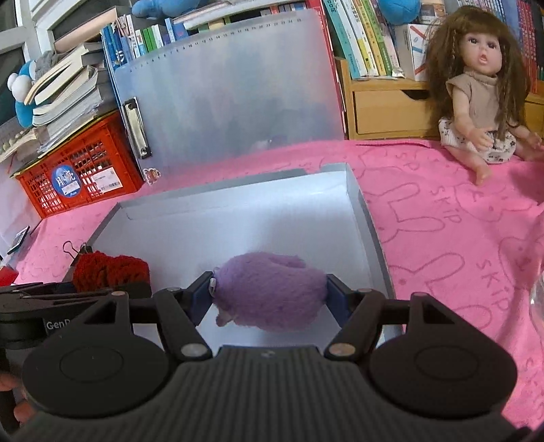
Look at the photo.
> So how far away from us is the cloth at (442, 221) in this picture? A rough figure will do.
202 mm
> Q: distance between the fuzzy lilac toy at (270, 298) and the cloth at (442, 221)? A rough figure will do.
188 mm
> Tell me how far it is between point (241, 215) and point (238, 170). A rough figure will do.
102 mm
> How far would I have to move to get from point (376, 193) to point (442, 214) in a straight line? A rough figure will do.
77 mm
> Tell me which of point (376, 193) and the fuzzy lilac toy at (270, 298) is more distant from the lens.
point (376, 193)
> Depth estimate for point (442, 214), please. A rough figure will do.
208 mm
> closer to camera: point (162, 155) or point (241, 215)?
point (241, 215)
> Determine whether point (134, 177) is positioned at a distance of less than 300 mm from the camera. Yes or no?
no
